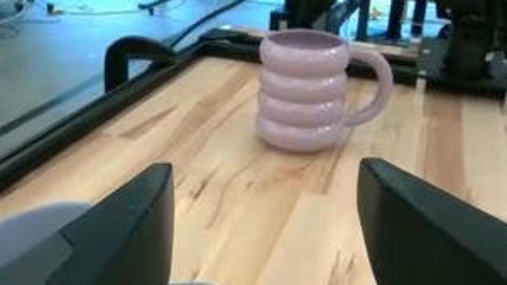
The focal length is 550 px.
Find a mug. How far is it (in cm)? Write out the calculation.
Position in the image: (303, 118)
Opposite edges: (322, 149), (327, 32)
Size in pixels = √((327 - 322)² + (149 - 32)²) = 117 px
True size ≈ 11.4 cm
Distance = focal length × true size / size in pixels = 550 × 11.4 / 117 = 53.6 cm
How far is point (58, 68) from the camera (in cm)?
311.2
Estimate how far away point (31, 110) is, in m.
2.580
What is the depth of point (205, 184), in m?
0.478
